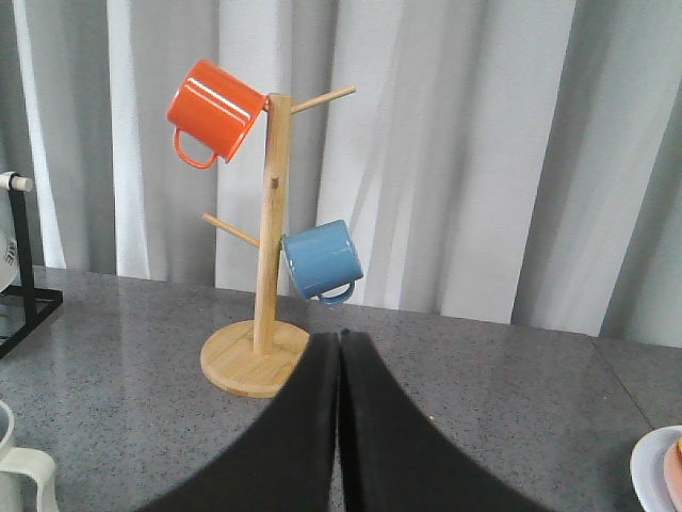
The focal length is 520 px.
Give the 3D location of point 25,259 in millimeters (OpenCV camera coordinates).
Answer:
(-339, 17, 576)

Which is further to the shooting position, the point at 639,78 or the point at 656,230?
the point at 656,230

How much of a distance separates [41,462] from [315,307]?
409 millimetres

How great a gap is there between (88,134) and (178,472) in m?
0.459

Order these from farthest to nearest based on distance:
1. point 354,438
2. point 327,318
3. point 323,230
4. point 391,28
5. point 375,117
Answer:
point 327,318 → point 375,117 → point 391,28 → point 323,230 → point 354,438

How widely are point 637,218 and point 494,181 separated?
20.2 centimetres

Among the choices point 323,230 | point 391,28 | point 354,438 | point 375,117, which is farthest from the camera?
point 375,117

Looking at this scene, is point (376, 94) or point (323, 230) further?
point (376, 94)

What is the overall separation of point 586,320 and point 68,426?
630mm

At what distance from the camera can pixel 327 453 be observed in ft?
0.230

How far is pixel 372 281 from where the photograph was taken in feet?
2.342

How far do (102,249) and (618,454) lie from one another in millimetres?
679

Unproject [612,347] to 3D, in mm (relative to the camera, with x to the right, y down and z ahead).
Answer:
(361, 136, 696)

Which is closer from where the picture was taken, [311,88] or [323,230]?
[323,230]

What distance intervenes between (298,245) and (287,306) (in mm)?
202

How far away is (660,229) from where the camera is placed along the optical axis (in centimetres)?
68.9

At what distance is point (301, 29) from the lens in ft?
1.969

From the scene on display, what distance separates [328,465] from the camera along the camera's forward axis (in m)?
0.067

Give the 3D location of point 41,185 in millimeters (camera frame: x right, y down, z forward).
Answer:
(-383, -76, 685)

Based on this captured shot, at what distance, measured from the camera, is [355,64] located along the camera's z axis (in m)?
0.594

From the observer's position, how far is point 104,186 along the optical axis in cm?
72.0

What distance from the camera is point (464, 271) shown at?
0.698 metres

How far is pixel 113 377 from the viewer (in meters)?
0.536
